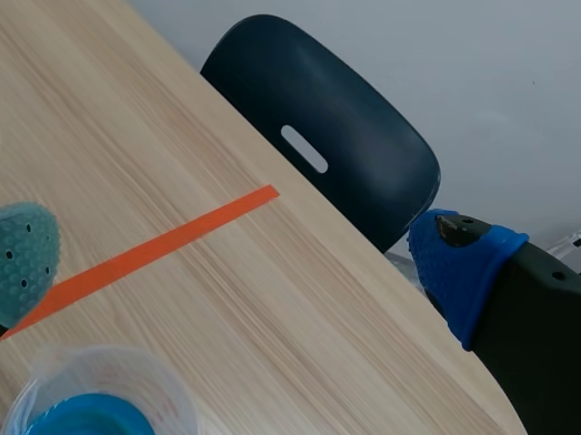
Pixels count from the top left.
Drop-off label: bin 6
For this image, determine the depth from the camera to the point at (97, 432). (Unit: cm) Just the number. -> 25.6
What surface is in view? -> A light wood-grain tabletop
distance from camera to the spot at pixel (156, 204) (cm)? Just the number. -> 41.7
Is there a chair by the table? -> Yes, a dark chair is next to the table.
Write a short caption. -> A gripper reaches over a wooden table with a strip of orange tape and a clear container holding something blue.
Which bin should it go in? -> It should go in bin 6.
